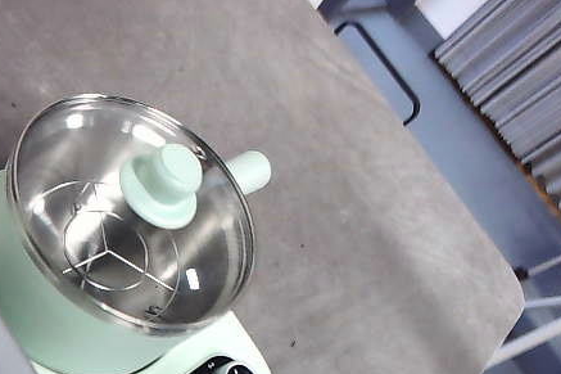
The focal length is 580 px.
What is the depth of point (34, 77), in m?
0.545
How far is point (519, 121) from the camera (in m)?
3.197
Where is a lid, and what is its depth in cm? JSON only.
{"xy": [170, 251], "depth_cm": 37.3}
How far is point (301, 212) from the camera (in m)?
0.668
